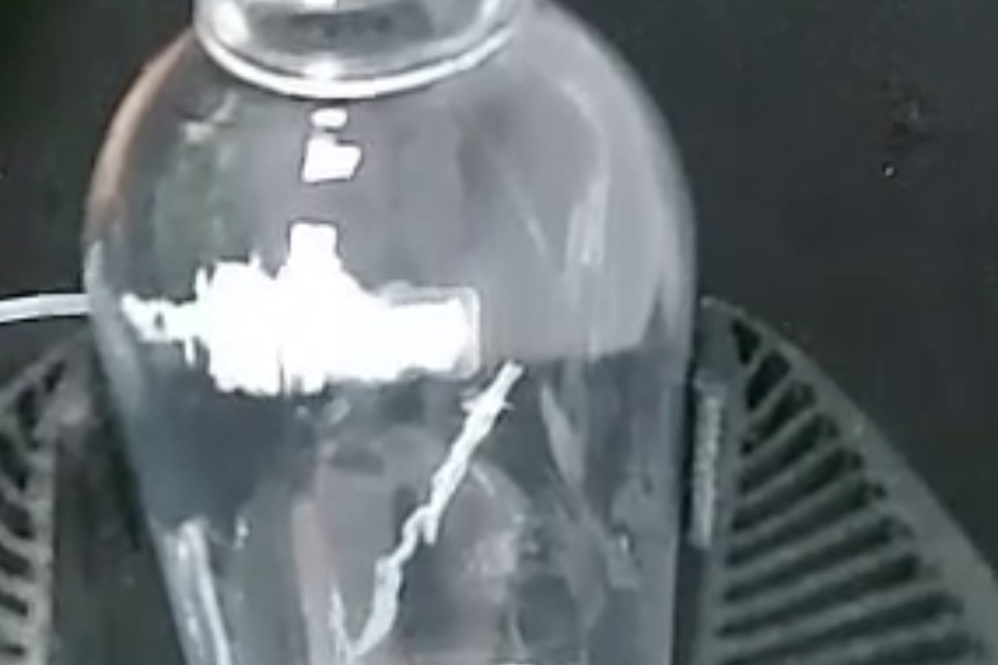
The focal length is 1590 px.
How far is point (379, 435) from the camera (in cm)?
11.2
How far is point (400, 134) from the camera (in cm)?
10.8
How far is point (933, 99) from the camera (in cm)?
29.1
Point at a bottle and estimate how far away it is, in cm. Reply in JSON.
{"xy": [397, 232], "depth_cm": 10.9}
